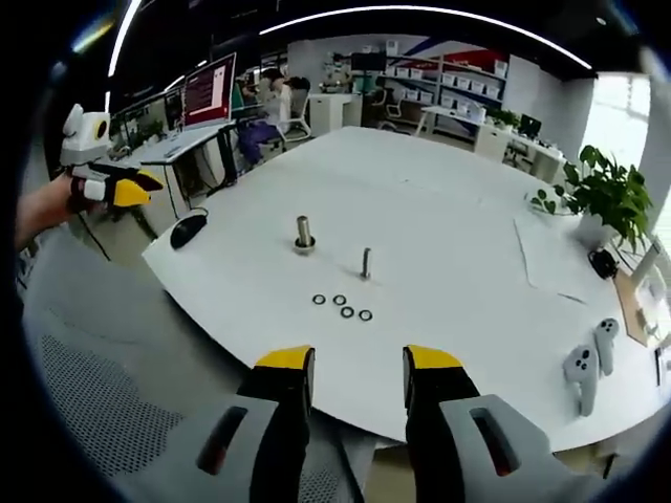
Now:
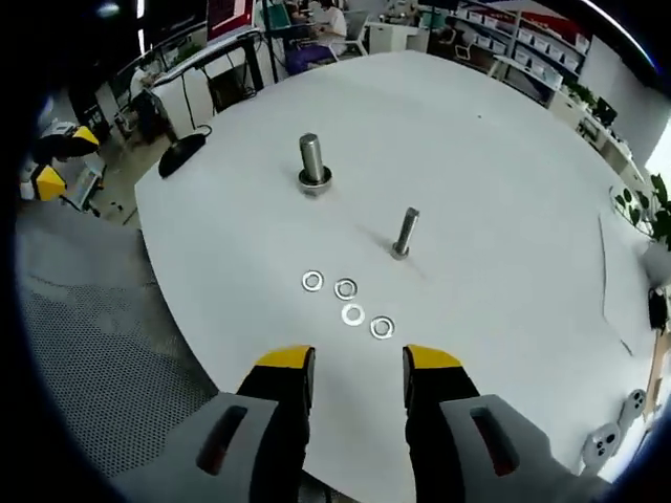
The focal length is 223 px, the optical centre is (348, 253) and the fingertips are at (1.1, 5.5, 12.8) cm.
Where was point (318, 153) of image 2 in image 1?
[307, 228]
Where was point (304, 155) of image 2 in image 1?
[300, 230]
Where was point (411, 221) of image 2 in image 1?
[367, 256]
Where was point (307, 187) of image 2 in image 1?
[301, 249]
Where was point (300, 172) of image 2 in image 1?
[295, 240]
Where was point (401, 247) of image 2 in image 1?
[365, 274]
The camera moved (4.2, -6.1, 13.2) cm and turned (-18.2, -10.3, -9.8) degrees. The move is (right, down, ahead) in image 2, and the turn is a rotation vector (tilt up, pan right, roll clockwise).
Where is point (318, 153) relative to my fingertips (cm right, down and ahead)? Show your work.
Match in image 1: (307, 228)
Lens distortion: small
Without the rotation = (307, 228) rotated by (18.2, 10.3, 9.8) degrees = (357, 148)
Disparity in x = 357 − 318 = 39 px
Pixels from centre = 357 − 348 = 9 px
Depth = (focal length × move right − pixels from centre × move ahead) / disparity = (223 × 4.2 − 9 × 13.2) / 39 = (936.6 − 118.8) / 39 = 817.8 / 39 = 21.0 cm
Right of the camera ≈ -3.1 cm
Down from the camera ≈ -10.2 cm
From the fingertips = (right, down, depth) − fingertips = (-3.1, -10.2, 21.0) − (1.1, 5.5, 12.8) = (-4.2, -15.7, 8.2) cm
Would closing now pinch that exact spot? no
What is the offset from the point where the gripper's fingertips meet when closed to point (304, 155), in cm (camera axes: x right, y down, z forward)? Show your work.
Match in image 1: (300, 230)
Lens distortion: small
Without the rotation = (300, 230) rotated by (18.2, 10.3, 9.8) degrees = (350, 150)
Disparity in x = 350 − 304 = 46 px
Pixels from centre = 350 − 348 = 2 px
Depth = (focal length × move right − pixels from centre × move ahead) / disparity = (223 × 4.2 − 2 × 13.2) / 46 = (936.6 − 26.4) / 46 = 910.2 / 46 = 19.8 cm
Right of the camera ≈ -4.2 cm
Down from the camera ≈ -9.4 cm
From the fingertips = (right, down, depth) − fingertips = (-4.2, -9.4, 19.8) − (1.1, 5.5, 12.8) = (-5.3, -14.9, 7.0) cm
Would closing now pinch that exact spot? no
